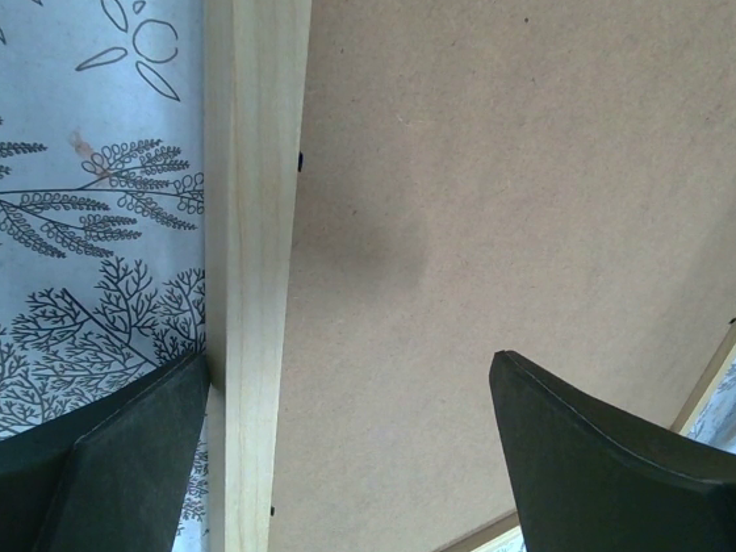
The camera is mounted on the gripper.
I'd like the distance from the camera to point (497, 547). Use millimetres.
In this image, the depth of point (497, 547) is roughly 322 millimetres.
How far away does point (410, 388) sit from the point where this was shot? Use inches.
Seen from the camera, point (410, 388) lies at a depth of 7.7 inches.
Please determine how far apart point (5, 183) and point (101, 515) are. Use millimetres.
The segment joining point (5, 183) and point (101, 515) has a length of 63 millimetres.
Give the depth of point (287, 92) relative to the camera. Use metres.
The distance between the lens and point (287, 92) is 0.118 metres.
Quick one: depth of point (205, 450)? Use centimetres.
Measured from the camera, point (205, 450) is 16.3 centimetres away.
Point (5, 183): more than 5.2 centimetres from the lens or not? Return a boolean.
True
